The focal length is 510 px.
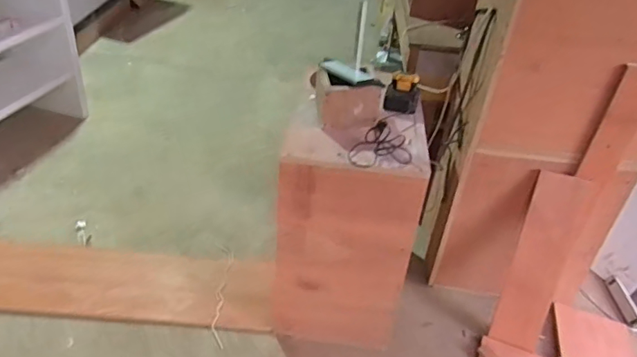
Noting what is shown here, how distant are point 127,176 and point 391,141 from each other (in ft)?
5.079

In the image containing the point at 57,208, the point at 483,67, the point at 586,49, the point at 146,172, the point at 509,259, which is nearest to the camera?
the point at 586,49

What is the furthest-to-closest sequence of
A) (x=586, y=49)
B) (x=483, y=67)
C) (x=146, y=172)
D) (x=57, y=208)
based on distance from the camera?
(x=146, y=172) → (x=57, y=208) → (x=483, y=67) → (x=586, y=49)

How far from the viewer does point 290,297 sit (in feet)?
5.647

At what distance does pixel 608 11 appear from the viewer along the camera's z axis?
4.654ft

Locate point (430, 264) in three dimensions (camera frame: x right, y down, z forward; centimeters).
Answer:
(44.8, 34.7, 206.5)

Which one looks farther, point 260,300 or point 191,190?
point 191,190

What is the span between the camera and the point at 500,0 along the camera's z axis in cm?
153.9

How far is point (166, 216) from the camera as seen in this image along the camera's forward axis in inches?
89.79

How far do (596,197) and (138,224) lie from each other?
1.809 meters

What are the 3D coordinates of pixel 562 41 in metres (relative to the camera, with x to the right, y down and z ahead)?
(0.701, -0.394, 1.477)

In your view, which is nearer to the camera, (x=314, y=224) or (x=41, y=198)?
(x=314, y=224)

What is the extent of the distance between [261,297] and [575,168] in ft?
3.884

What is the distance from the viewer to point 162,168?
8.314ft

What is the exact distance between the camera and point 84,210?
2.229 meters

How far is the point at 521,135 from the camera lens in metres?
1.655

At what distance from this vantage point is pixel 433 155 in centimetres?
203.6

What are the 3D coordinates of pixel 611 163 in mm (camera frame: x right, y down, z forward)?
(942, -48, 1675)

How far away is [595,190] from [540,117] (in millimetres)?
336

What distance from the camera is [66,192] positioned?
92.03 inches

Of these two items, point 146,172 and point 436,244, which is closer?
point 436,244

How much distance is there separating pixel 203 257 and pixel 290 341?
0.583 meters

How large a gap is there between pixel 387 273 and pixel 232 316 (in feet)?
1.992
